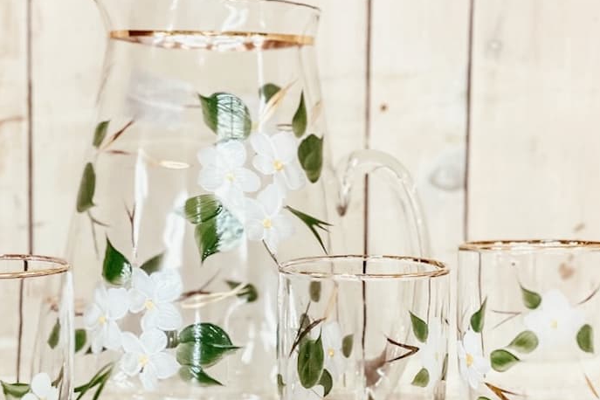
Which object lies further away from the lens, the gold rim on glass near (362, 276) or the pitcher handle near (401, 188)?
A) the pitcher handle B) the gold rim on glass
A) the pitcher handle

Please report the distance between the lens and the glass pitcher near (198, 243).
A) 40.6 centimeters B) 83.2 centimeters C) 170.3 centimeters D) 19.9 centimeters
B) 83.2 centimeters

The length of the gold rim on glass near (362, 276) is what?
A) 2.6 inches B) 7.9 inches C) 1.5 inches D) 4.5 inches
A) 2.6 inches

